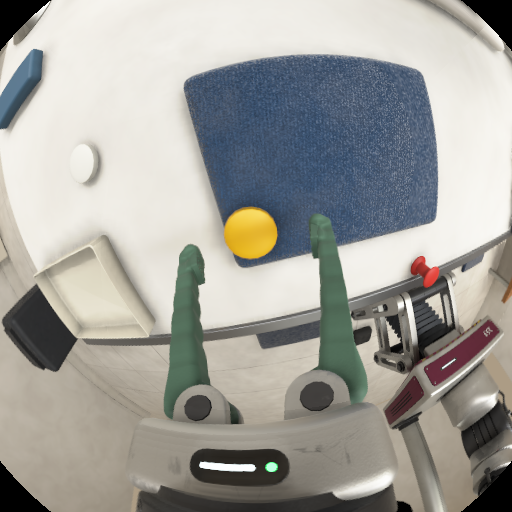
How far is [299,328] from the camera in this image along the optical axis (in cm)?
131.9

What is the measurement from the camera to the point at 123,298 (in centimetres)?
24.5

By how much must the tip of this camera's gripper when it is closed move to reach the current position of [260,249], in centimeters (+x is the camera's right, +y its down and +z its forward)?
(0.6, 0.7, 3.4)

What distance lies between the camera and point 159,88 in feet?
0.506

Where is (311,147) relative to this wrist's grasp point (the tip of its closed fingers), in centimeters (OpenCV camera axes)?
(5.8, -9.6, 0.2)

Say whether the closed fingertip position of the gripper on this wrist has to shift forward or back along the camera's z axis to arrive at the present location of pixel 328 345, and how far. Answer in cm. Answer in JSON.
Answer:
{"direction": "back", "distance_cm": 11.5}

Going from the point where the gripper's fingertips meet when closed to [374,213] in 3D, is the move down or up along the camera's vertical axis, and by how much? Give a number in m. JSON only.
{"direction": "up", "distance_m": 0.038}

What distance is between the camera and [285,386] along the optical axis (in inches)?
74.41

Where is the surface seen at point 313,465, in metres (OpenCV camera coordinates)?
(0.010, 0.036, 0.019)

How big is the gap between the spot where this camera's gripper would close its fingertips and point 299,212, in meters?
0.068

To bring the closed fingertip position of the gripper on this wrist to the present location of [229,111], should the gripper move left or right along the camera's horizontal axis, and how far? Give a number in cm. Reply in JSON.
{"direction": "left", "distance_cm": 2.4}

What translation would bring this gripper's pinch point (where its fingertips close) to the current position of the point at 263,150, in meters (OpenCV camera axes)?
(0.009, -0.090, 0.003)

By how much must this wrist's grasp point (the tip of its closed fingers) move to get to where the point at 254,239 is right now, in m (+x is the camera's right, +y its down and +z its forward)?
(0.000, -0.003, 0.029)

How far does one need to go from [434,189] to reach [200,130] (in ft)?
1.027

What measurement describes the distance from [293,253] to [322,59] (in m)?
0.231

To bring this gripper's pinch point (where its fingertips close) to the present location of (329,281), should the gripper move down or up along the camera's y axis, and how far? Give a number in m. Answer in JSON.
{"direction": "down", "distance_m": 0.026}

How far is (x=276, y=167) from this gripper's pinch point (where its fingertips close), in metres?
0.079

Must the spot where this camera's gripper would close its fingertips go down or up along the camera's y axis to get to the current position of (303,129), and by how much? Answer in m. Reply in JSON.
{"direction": "up", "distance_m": 0.113}

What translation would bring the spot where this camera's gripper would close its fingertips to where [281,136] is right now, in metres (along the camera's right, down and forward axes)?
(0.027, -0.104, -0.004)

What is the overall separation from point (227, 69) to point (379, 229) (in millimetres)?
255
